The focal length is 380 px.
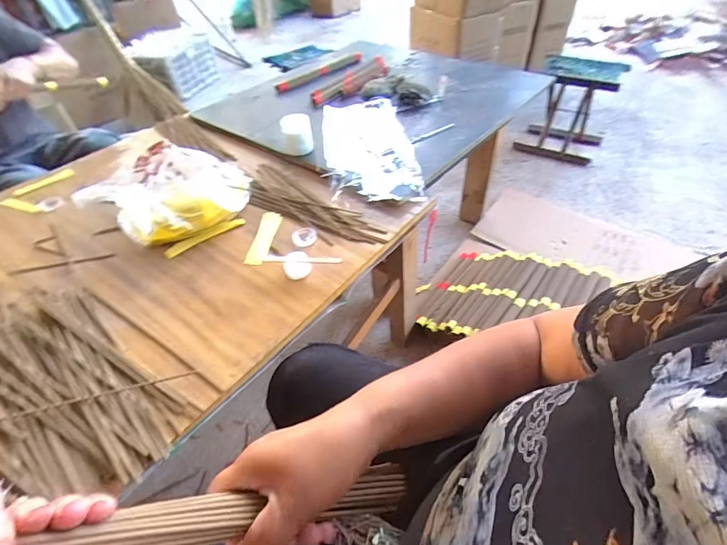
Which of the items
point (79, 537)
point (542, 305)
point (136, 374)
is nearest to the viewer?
point (79, 537)

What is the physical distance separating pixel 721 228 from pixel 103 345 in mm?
1574

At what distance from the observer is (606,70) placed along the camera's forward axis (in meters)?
1.347

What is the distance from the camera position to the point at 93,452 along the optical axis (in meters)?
0.390

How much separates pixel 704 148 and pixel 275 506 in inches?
78.92

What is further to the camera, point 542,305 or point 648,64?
point 648,64

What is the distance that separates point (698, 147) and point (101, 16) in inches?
112.75

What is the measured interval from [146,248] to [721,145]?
2034 millimetres

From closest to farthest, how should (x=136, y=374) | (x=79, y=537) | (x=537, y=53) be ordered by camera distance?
(x=79, y=537), (x=136, y=374), (x=537, y=53)

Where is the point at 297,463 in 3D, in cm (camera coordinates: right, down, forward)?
(-4.1, 11.7, 23.2)

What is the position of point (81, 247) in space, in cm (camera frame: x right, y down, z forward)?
(-48.6, -4.3, 65.0)

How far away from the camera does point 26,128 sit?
101.8 centimetres

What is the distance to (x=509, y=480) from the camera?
0.206 m

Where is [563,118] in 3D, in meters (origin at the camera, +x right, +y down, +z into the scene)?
(0.790, -0.608, 1.493)

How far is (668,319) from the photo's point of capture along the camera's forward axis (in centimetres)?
20.8

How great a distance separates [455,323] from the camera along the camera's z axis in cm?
86.1

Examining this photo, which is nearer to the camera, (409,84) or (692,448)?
(692,448)

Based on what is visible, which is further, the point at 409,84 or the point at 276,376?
the point at 409,84

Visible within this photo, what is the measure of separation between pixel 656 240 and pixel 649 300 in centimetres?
119.7

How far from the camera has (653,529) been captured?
0.138 metres

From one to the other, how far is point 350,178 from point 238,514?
0.555 metres

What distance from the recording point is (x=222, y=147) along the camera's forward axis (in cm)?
87.5

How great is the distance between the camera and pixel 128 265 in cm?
61.0
